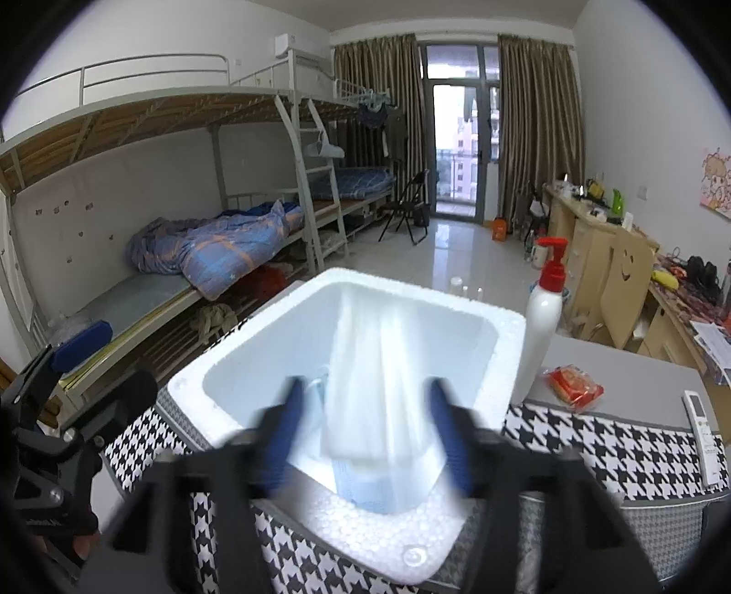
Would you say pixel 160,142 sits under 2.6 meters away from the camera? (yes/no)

yes

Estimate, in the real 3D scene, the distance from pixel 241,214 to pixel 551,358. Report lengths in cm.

223.2 centimeters

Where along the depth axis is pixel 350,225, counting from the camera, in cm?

307.1 centimeters

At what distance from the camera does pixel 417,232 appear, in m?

3.162 meters

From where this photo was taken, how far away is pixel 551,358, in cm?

35.1 centimeters

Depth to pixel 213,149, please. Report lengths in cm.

194.5 centimeters

